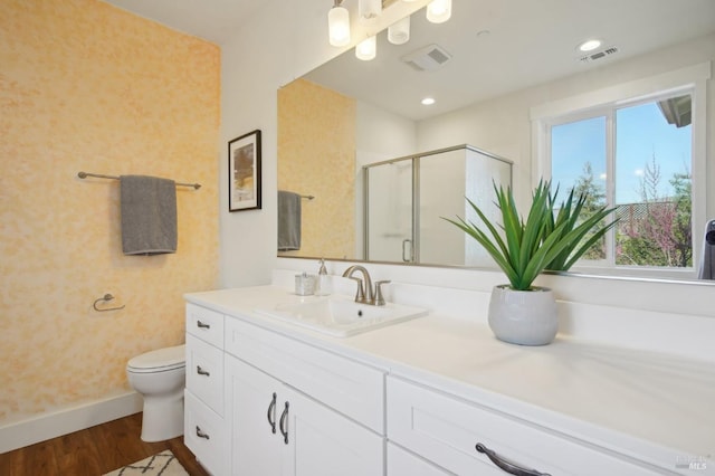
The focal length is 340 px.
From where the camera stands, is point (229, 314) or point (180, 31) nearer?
point (229, 314)

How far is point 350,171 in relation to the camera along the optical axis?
1641 millimetres

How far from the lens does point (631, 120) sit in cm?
89

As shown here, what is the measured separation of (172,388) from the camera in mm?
1883

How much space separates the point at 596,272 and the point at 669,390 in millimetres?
389

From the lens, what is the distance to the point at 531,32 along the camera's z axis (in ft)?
3.52

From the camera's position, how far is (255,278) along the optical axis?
223cm

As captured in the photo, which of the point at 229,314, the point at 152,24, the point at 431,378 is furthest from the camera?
the point at 152,24

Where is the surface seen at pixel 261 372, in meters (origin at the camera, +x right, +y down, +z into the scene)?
(-0.33, 0.46, 1.17)

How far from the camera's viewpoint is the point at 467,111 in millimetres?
1225

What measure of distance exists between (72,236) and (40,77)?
34.5 inches

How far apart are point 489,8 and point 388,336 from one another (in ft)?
3.66

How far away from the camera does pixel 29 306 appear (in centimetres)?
185

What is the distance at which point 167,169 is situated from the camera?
2332 millimetres

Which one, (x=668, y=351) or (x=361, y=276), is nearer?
(x=668, y=351)

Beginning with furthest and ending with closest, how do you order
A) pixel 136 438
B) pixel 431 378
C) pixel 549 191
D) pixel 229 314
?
pixel 136 438 > pixel 229 314 > pixel 549 191 > pixel 431 378

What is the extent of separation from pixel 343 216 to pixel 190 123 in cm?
153

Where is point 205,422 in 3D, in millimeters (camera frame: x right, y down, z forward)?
(-666, 808, 1503)

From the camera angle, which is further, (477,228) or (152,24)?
(152,24)

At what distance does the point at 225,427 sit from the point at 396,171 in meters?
1.25

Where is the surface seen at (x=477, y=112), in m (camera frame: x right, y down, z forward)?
(0.42, -0.44, 1.20)

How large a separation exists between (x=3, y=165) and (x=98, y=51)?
84 cm

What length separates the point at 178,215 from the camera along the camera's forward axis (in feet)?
7.80
